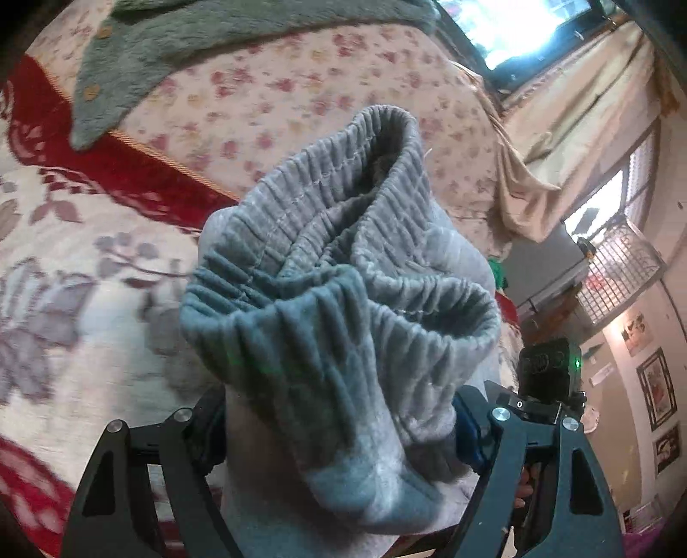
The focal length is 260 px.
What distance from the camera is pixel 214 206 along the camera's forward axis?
0.344 meters

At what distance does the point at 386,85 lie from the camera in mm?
391

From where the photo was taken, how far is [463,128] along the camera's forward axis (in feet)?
1.649

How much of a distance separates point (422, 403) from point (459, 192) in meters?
0.683

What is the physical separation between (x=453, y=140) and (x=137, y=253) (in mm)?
644

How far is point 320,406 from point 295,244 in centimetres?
4.9

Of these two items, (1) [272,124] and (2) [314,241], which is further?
(1) [272,124]

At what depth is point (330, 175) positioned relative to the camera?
0.282ft

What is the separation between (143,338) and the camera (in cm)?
16.7

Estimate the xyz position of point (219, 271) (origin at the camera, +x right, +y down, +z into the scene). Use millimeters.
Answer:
(-35, -5, 69)

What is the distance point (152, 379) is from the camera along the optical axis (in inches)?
6.01

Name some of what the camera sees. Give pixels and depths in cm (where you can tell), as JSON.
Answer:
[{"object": "floral quilt", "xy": [275, 103], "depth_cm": 33.7}, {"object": "grey-green fleece garment", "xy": [180, 40]}, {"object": "gathered elastic waistband", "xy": [338, 241], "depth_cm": 8.7}]

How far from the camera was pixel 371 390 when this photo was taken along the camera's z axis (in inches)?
2.52

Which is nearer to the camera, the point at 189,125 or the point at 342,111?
the point at 189,125

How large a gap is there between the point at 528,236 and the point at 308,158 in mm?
834

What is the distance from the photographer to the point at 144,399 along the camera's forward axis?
0.449 feet

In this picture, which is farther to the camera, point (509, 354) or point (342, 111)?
point (509, 354)

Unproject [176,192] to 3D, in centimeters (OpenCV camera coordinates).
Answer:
(-23.6, -13.7, 30.4)
